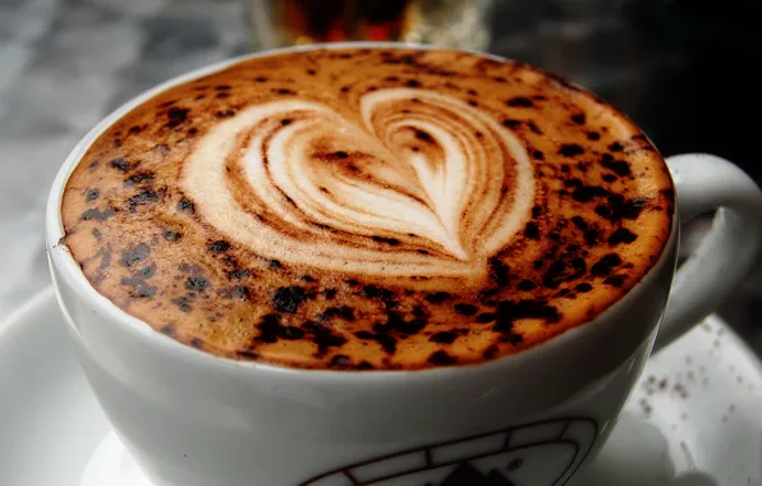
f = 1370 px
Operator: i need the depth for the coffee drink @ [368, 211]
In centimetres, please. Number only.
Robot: 21.5
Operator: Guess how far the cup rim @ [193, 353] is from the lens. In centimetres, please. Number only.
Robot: 18.7
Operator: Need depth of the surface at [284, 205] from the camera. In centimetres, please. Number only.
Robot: 21.3
